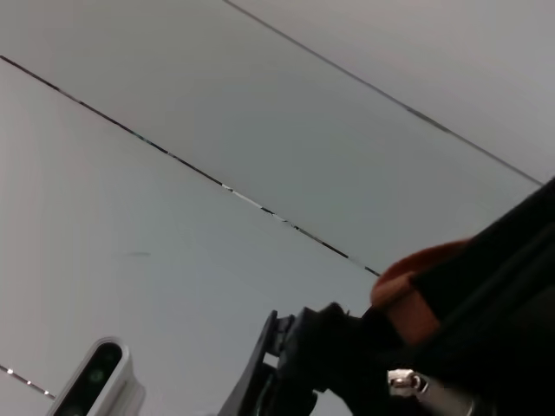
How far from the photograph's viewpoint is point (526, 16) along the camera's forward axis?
0.399 metres

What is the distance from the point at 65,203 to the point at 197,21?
0.413 meters

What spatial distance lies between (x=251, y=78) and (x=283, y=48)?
3.08 inches

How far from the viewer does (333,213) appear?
2.615ft

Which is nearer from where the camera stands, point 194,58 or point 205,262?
point 194,58

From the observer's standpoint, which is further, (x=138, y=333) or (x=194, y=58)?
(x=138, y=333)

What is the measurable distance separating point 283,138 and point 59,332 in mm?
439

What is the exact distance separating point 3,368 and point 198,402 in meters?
0.280

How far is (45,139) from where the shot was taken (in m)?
0.862

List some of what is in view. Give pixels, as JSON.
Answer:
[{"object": "orange strap", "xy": [408, 295]}]

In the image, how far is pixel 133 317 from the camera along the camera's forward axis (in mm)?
806

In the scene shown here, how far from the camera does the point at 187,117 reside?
760mm

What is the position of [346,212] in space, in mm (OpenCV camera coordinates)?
(93, 5, 775)

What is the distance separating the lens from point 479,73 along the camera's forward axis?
1.511ft

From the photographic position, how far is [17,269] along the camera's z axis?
79.5cm

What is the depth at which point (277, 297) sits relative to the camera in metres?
0.860

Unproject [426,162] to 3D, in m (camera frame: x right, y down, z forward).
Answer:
(0.161, -0.053, 0.593)

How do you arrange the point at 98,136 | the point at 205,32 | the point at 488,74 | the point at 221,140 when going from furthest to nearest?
the point at 98,136
the point at 221,140
the point at 205,32
the point at 488,74
